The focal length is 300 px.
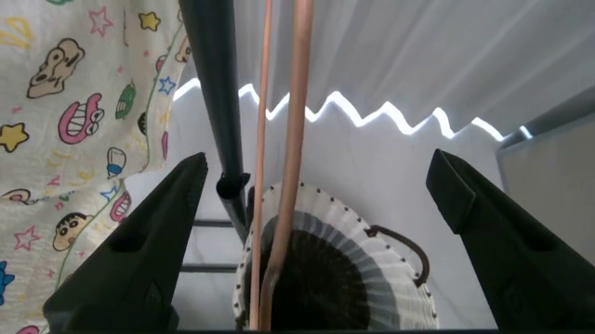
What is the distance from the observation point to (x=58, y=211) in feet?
1.00

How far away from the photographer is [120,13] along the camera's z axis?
0.27m

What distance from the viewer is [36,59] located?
0.702ft

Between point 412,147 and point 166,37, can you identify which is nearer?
point 166,37

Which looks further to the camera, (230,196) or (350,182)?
(350,182)

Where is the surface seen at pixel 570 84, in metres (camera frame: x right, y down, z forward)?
(0.889, -0.254, 0.929)

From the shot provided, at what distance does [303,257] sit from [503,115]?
94.3 centimetres

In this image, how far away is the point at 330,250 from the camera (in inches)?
34.35

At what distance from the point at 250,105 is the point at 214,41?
103.5 cm

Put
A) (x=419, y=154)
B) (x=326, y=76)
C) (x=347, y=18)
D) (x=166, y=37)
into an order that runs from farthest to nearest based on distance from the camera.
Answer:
(x=419, y=154) → (x=326, y=76) → (x=347, y=18) → (x=166, y=37)

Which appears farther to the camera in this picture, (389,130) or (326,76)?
(389,130)

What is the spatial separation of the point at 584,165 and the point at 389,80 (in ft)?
2.30

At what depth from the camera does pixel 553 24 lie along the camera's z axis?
73.2 centimetres

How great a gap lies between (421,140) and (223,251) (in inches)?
34.06

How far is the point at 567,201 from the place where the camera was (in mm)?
986

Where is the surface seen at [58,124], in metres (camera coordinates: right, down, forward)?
(-0.201, -0.034, 0.252)

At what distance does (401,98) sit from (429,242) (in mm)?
542

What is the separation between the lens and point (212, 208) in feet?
3.30

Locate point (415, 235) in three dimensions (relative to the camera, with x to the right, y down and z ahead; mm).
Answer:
(447, 259, 1081)

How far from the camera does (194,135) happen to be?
107.4cm

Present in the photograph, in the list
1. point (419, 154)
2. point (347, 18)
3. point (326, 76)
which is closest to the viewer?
point (347, 18)

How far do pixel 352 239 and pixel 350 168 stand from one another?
1.476 feet

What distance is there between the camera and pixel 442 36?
2.635 ft
